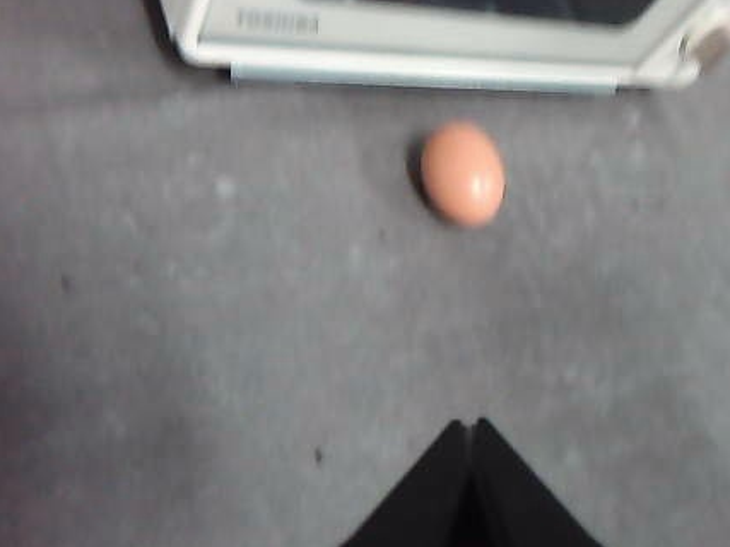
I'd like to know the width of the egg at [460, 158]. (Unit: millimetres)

44 millimetres

